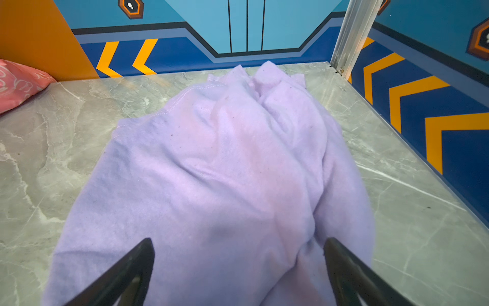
The along-axis distance from the fingertips to the lilac cloth at (230, 175) works out to 0.088 metres.
